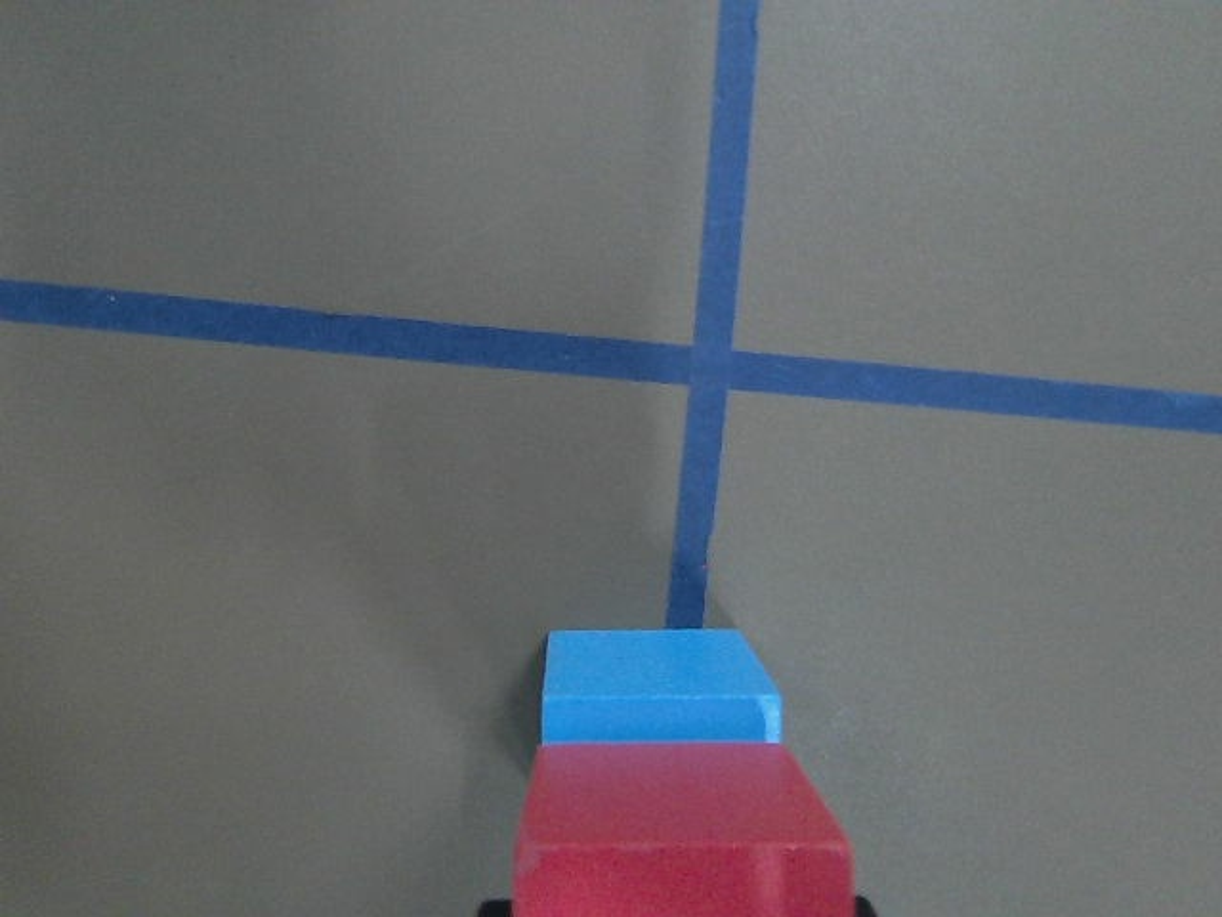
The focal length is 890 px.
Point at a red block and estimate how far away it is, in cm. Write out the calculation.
Pixel: (694, 830)
Endpoints: (520, 830), (841, 830)
Span in the image = 841 - 520 = 321 px
True span ≈ 5.2 cm
Depth = focal length * true span / span in the image = 890 * 5.2 / 321 = 14.4 cm
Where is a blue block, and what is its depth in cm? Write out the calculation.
Pixel: (617, 686)
Endpoints: (544, 687), (773, 685)
Span in the image = sqrt((773 - 544)^2 + (687 - 685)^2) = 229 px
True span ≈ 5.0 cm
Depth = focal length * true span / span in the image = 890 * 5.0 / 229 = 19.4 cm
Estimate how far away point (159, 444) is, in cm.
22.0
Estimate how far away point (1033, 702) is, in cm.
23.8
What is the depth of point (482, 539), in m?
0.23
